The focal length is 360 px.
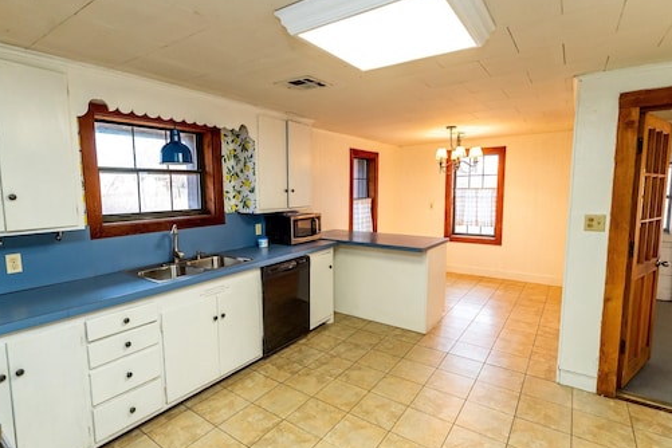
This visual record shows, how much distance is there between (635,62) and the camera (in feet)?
7.67

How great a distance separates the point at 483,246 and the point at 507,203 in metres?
0.77

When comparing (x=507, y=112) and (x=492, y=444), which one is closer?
(x=492, y=444)

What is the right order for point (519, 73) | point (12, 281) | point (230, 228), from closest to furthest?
1. point (12, 281)
2. point (519, 73)
3. point (230, 228)

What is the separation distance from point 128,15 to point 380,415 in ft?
8.63

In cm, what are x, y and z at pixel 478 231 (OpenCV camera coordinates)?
(234, 13, 605)

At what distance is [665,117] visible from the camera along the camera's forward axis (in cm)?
433

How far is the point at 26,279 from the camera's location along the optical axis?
204 centimetres

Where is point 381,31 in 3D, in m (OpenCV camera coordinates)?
(0.20, -0.85, 1.60)

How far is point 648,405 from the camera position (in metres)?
2.50

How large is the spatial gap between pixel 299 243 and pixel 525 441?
2.40 m

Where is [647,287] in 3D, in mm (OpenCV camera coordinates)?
(2401, 496, 2895)

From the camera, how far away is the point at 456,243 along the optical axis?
617 cm

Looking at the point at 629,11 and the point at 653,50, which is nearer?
the point at 629,11

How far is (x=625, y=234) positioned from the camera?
251cm

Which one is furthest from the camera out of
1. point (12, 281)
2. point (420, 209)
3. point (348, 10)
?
point (420, 209)

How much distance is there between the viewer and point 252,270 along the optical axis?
2858 millimetres

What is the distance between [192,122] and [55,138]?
1006 millimetres

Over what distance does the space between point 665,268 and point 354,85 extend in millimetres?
4819

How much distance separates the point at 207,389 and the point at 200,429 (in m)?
0.45

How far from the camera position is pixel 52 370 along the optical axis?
1.73 m

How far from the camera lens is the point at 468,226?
6.14 m

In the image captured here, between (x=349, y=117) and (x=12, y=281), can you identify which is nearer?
(x=12, y=281)
